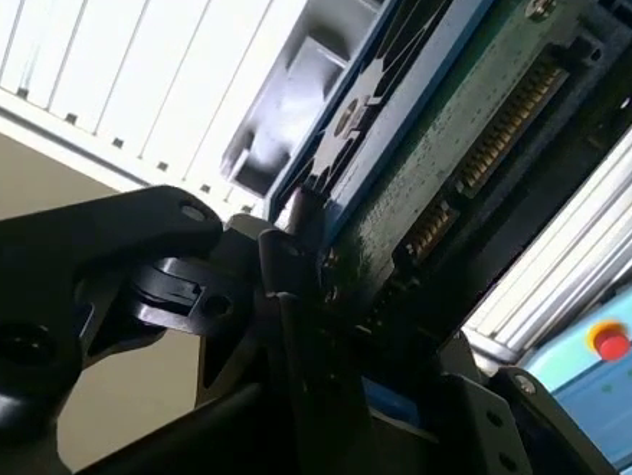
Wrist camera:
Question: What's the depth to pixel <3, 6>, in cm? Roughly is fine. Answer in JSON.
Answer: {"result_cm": 44}

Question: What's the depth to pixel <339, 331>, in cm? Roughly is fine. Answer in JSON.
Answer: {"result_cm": 10}

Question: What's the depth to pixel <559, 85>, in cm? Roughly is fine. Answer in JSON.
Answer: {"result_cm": 9}

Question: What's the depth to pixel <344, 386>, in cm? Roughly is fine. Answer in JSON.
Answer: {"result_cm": 9}

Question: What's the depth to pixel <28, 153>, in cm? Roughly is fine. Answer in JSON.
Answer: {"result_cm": 136}

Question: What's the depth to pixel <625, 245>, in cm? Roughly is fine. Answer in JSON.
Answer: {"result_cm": 52}

